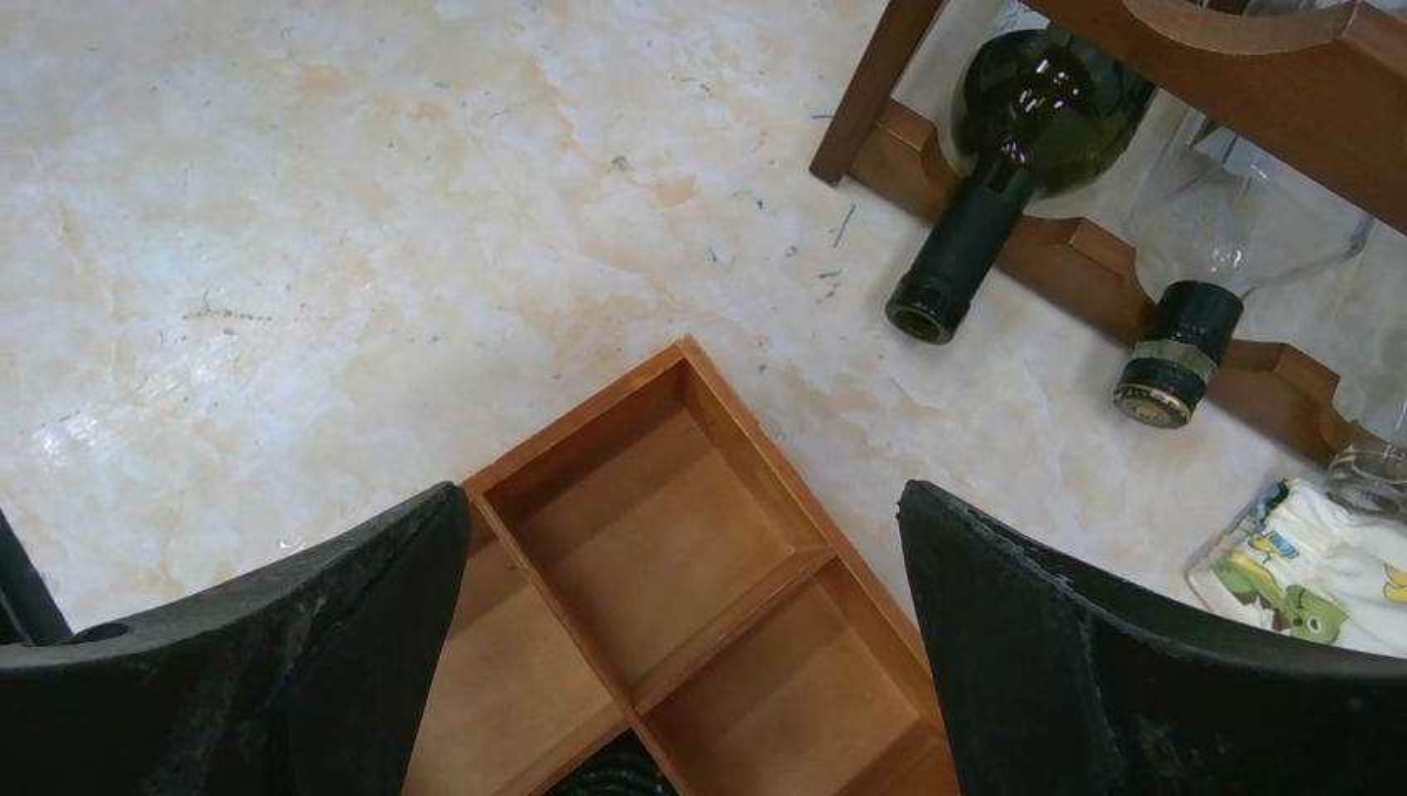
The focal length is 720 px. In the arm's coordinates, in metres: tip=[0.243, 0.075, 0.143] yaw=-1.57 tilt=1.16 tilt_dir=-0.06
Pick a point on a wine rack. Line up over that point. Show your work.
Wine rack: pixel (1296, 78)
Spot straight below the gripper: (640, 552)
Gap right in the picture ≈ 0.162 m
Gap up in the picture ≈ 0.115 m
Picture right, in the arm's axes = (cos(yaw), sin(yaw)) = (cos(-1.57), sin(-1.57)) = (0.001, -1.000)
Picture up, in the arm's axes = (-sin(yaw), cos(yaw)) = (1.000, 0.001)
Move = gap right × picture right + gap up × picture up = 0.162 × (0.001, -1.000) + 0.115 × (1.000, 0.001) = (0.115, -0.162) m
Goal = tip + move = (0.243, 0.075) + (0.115, -0.162) = (0.358, -0.087) m
Distance to move = √(0.115² + (-0.162)²) = 0.199 m
Lined up to begin with (within 0.02 m)? 0.199 ≥ 0.02, so no
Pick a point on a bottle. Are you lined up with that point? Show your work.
Bottle: pixel (1052, 100)
Spot straight below the gripper: (640, 552)
Gap right in the picture ≈ 0.151 m
Gap up in the picture ≈ 0.169 m
Picture right, in the arm's axes = (cos(yaw), sin(yaw)) = (cos(-1.57), sin(-1.57)) = (0.001, -1.000)
Picture up, in the arm's axes = (-sin(yaw), cos(yaw)) = (1.000, 0.001)
Move = gap right × picture right + gap up × picture up = 0.151 × (0.001, -1.000) + 0.169 × (1.000, 0.001) = (0.169, -0.151) m
Goal = tip + move = (0.243, 0.075) + (0.169, -0.151) = (0.412, -0.076) m
Distance to move = √(0.169² + (-0.151)²) = 0.227 m
Lined up (within 0.02 m)? 0.227 ≥ 0.02, so no
